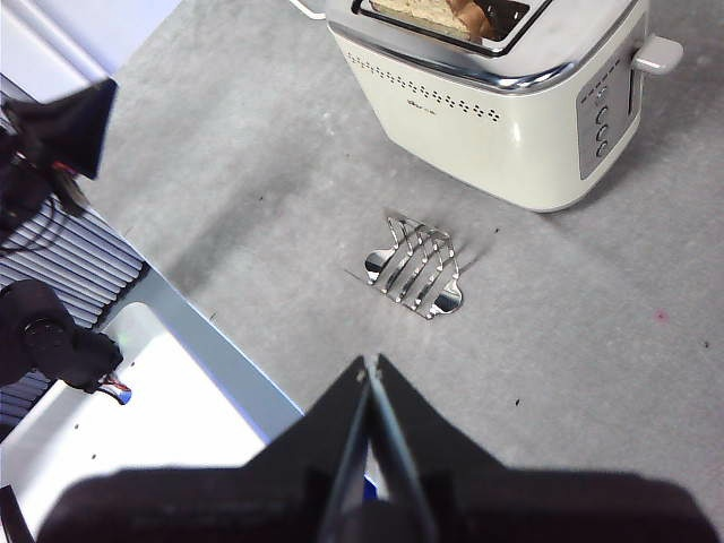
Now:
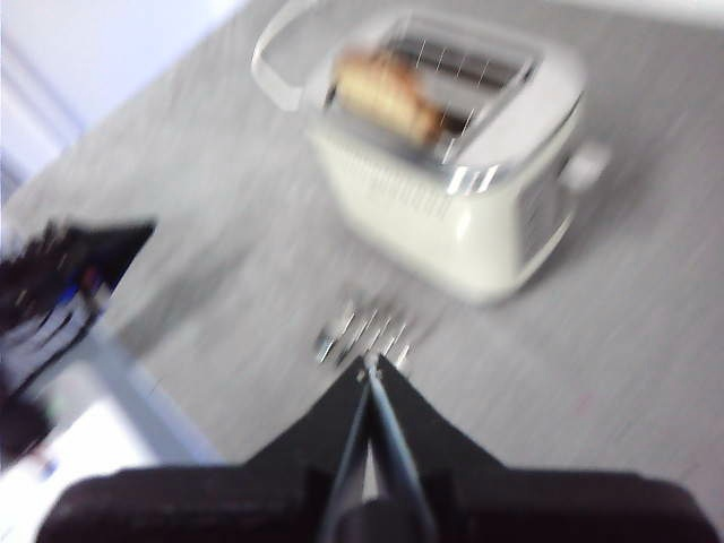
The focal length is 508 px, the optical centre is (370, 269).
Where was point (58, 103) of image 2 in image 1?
[90, 39]
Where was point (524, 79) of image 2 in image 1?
out of view
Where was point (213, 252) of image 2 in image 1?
[254, 183]
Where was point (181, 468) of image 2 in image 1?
on the gripper
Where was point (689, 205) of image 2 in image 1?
out of view
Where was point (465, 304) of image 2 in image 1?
[519, 222]
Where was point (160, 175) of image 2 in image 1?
[194, 106]
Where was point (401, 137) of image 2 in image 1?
[439, 35]
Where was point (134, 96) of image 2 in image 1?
[160, 23]
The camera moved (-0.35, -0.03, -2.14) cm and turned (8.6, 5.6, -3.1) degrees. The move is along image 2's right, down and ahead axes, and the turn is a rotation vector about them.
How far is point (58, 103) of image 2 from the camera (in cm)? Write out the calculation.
In image 1: (90, 39)
Lens distortion: small
Corrected for the turn = (90, 39) rotated by (-8.6, -5.6, 3.1) degrees = (51, 100)
Disparity in x = 51 - 58 = -7 px, too small to triangulate
Depth by eye ≈ 126.9 cm
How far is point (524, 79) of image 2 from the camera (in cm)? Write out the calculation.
In image 1: out of view, so can't triangulate
Depth by eye ≈ 41.8 cm
